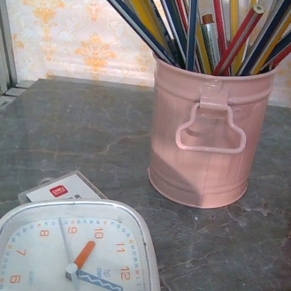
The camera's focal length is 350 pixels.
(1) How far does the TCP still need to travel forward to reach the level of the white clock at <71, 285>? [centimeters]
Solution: 6
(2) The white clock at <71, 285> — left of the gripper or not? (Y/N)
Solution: Y.
